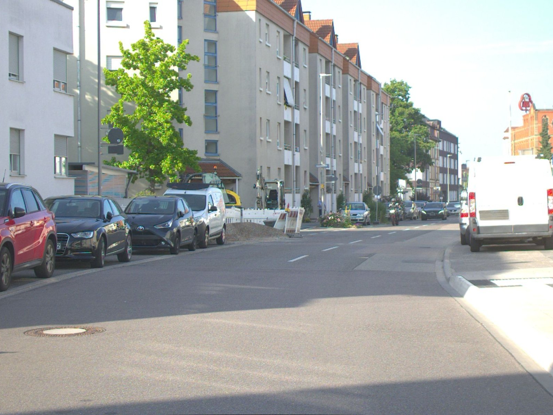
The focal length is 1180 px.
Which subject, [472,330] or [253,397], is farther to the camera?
[472,330]

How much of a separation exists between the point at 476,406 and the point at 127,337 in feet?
15.2

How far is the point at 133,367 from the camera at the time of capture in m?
9.88

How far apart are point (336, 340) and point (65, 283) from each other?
327 inches

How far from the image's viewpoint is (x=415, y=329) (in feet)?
42.1

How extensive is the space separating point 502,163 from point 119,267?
10198 mm

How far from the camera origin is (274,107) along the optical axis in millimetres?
68462

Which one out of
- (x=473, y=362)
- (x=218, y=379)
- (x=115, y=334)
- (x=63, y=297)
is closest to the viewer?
(x=218, y=379)

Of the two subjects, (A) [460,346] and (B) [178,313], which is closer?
(A) [460,346]

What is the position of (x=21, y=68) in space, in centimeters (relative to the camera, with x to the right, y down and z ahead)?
(-741, -401, 3431)

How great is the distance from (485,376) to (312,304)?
586 centimetres

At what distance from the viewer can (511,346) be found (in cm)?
1150

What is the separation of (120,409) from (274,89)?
200 ft

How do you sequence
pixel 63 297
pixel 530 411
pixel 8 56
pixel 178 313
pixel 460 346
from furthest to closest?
pixel 8 56 > pixel 63 297 > pixel 178 313 > pixel 460 346 > pixel 530 411

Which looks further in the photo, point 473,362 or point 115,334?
point 115,334

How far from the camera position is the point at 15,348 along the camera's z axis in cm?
1124

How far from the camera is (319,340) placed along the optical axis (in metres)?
11.7

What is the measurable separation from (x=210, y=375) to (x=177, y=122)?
156ft

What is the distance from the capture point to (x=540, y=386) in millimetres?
9320

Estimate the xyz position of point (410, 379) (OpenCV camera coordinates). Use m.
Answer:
(1.08, 1.37, 9.51)

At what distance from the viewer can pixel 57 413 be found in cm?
793

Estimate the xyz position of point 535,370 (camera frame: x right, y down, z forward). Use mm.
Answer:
(2179, 1362, 10021)

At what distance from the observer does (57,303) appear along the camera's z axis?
15.7 m
